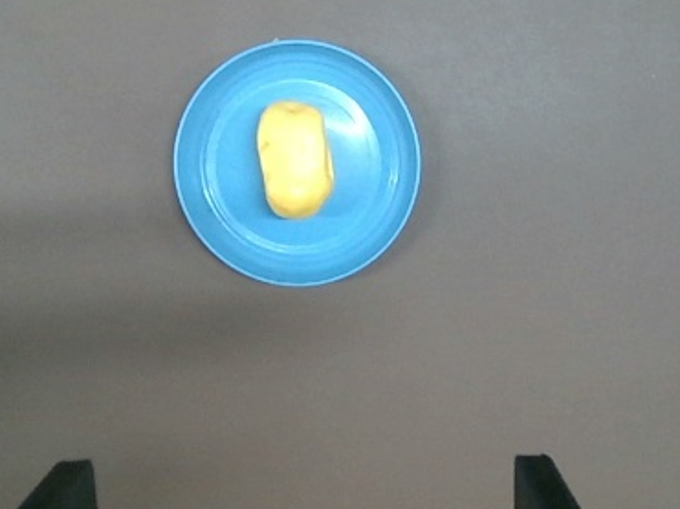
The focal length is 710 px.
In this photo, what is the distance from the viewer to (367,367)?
616 millimetres

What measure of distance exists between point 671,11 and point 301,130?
0.320 meters

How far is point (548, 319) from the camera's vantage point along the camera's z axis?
608mm

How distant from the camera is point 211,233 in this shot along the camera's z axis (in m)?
0.580

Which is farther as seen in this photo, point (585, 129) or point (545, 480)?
point (585, 129)

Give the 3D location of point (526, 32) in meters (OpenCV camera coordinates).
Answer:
(0.153, -0.182, 0.566)

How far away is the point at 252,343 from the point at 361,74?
0.800 feet

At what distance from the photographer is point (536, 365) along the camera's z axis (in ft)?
2.018

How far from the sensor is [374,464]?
2.069ft

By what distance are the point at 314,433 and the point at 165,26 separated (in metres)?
0.365

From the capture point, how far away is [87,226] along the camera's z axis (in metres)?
0.594

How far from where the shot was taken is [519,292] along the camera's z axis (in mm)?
604

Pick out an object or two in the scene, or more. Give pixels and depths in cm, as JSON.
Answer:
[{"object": "plate", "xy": [376, 163], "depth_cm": 57.8}, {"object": "potato", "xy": [292, 158], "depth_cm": 53.5}]

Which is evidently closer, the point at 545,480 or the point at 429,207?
the point at 545,480

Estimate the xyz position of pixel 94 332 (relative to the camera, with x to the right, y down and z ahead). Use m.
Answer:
(-0.209, 0.066, 0.610)

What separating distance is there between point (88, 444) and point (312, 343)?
0.214 metres

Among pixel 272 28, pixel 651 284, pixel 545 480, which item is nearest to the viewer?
pixel 545 480

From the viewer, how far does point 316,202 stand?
54.9 cm
